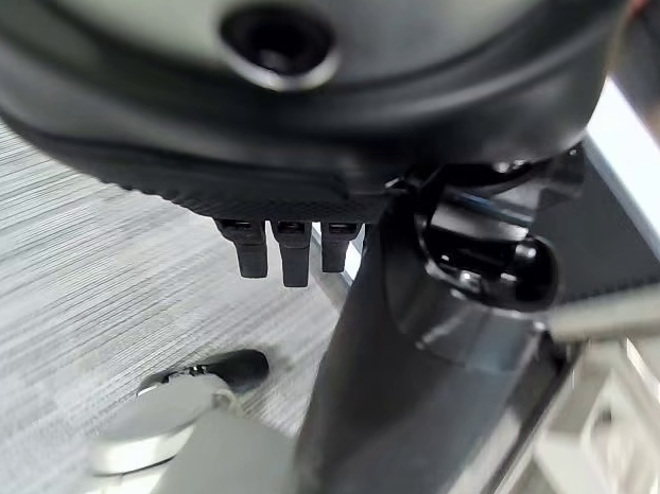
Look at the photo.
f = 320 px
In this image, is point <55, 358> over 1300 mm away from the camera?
No
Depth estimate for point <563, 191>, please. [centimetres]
Approx. 7.5 cm
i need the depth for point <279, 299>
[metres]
Approx. 0.647 m
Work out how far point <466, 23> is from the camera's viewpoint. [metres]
Approx. 0.045 m
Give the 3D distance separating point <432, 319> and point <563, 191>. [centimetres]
Approx. 4.4 cm
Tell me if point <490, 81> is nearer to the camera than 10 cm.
Yes
